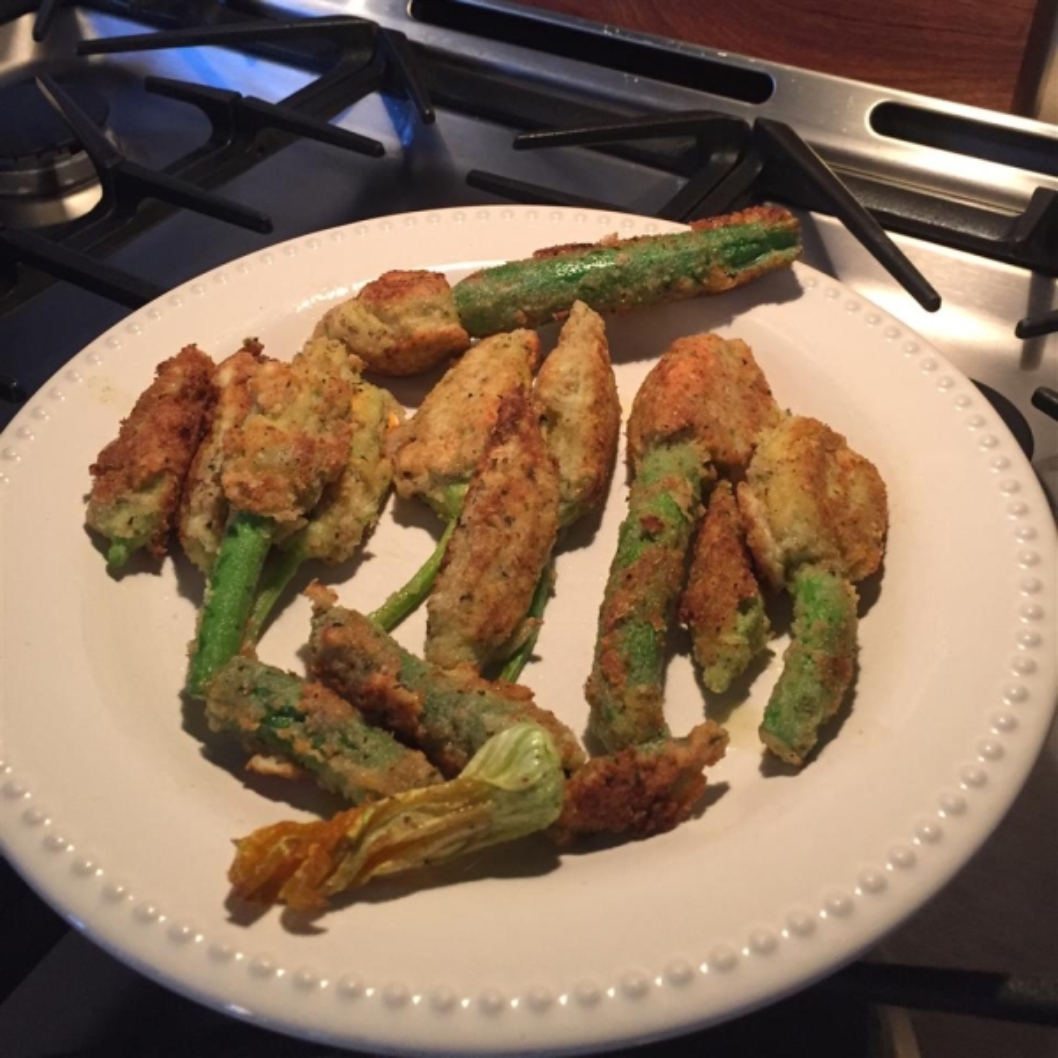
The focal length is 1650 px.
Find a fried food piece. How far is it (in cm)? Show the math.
Location: (667, 515)
Opposite edges: (607, 748), (716, 339)
Size in pixels = sqrt((716 - 607)^2 + (748 - 339)^2) = 423 px
Physical size ≈ 11.0 cm
Distance from the camera = focal length * physical size / size in pixels = 1650 * 11.0 / 423 = 42.9 cm
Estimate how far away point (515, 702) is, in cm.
38.7
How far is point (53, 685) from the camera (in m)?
0.396
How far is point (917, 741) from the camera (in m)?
0.376
